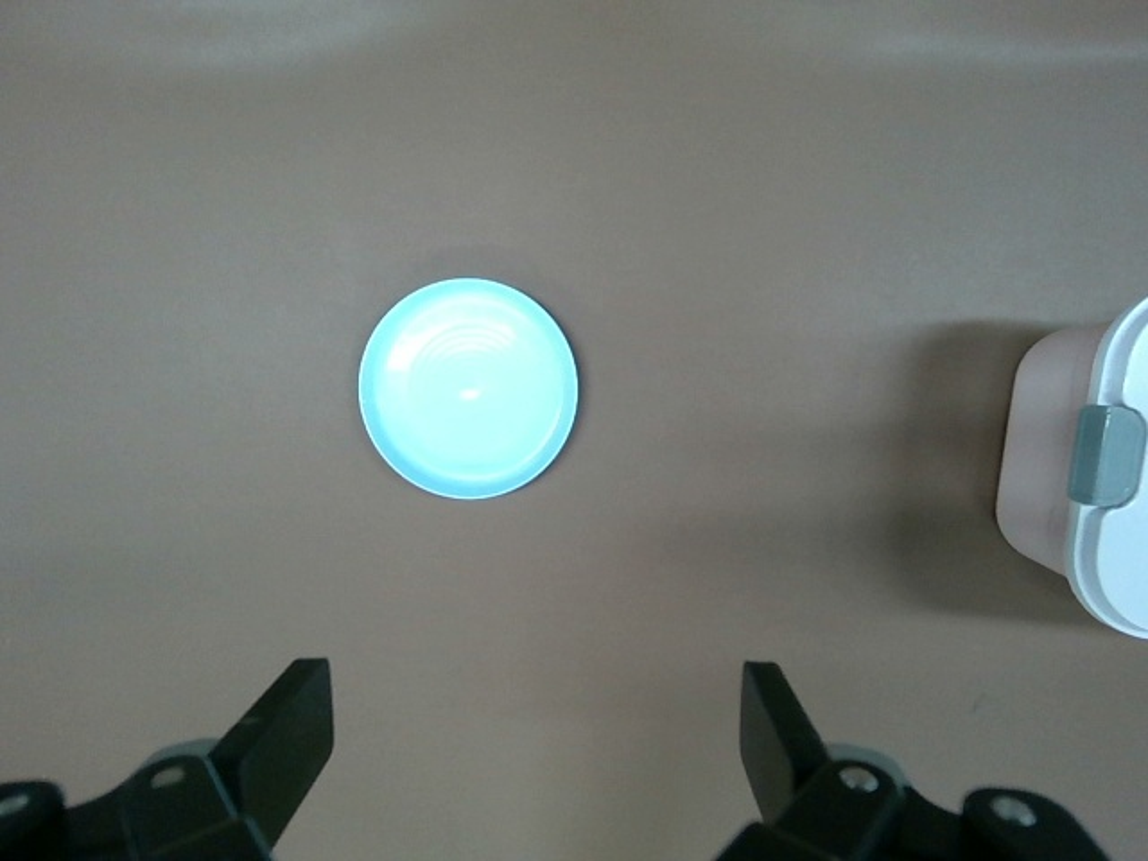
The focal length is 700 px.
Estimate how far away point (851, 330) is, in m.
0.589
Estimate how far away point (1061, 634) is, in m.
0.606
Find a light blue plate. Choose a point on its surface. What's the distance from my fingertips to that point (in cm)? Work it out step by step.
Where the fingertips would meet: at (536, 701), depth: about 16.4 cm
Light blue plate: at (470, 390), depth: about 59.8 cm
Ahead = object depth - fingertip depth = 59.8 - 16.4 = 43.4 cm
Right of the fingertips: about -8.3 cm
Down from the fingertips: about -10.3 cm
Straight-line distance = sqrt(ahead^2 + right^2 + down^2) = sqrt(43.4^2 + (-8.3)^2 + (-10.3)^2) = 45.4 cm
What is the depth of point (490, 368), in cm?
59.4
